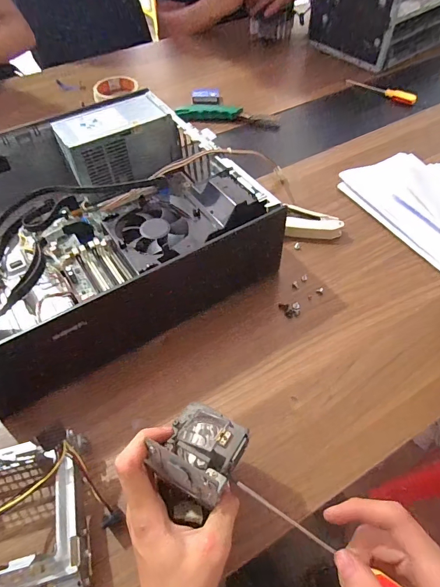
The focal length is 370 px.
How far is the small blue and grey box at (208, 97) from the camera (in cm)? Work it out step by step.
Edges: (191, 96), (220, 96)
Actual size across the view ≈ 5.9 cm
Size in the image = 220 - 191 = 29 px
Depth = focal length × actual size / size in the image = 370 × 5.9 / 29 = 75.3 cm
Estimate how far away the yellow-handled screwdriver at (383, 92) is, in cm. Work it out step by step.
Edges: (345, 81), (417, 101)
Actual size across the view ≈ 14.6 cm
Size in the image = √((417 - 345)² + (101 - 81)²) = 75 px
Depth = focal length × actual size / size in the image = 370 × 14.6 / 75 = 72.0 cm
